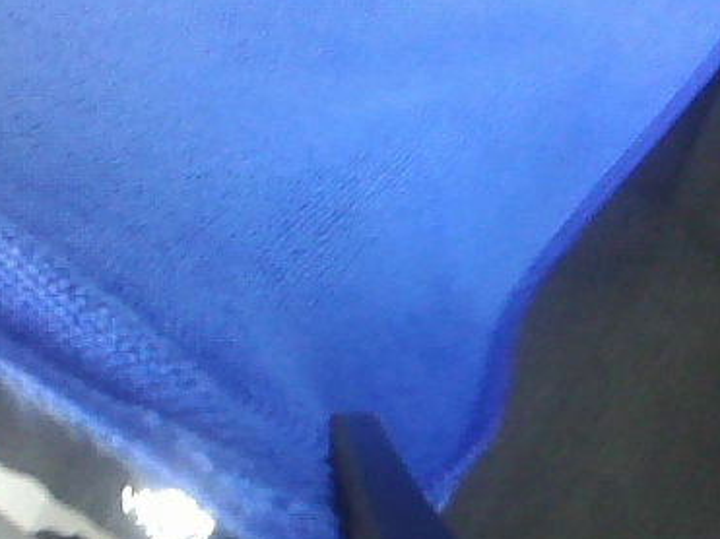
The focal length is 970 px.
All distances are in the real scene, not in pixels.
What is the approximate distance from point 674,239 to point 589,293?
3.8 centimetres

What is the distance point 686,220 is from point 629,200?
22 mm

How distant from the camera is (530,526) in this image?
0.389 metres

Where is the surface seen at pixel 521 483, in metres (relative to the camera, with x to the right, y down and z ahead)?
(0.063, 0.084, 0.390)

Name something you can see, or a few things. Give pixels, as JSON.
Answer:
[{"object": "towel", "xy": [185, 61]}]

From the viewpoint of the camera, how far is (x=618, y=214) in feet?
1.259

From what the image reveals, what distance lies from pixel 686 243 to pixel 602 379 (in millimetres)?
61

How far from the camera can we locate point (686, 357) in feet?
1.239

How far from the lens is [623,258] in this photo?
38.3cm

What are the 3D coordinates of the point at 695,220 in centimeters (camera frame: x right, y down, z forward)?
(12.8, -1.9, 37.7)

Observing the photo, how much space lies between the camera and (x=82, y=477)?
0.424m

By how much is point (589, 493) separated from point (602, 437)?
2.2 cm

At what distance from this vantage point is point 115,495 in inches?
16.61

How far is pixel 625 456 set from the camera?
0.382m

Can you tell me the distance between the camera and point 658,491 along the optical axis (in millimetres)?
379
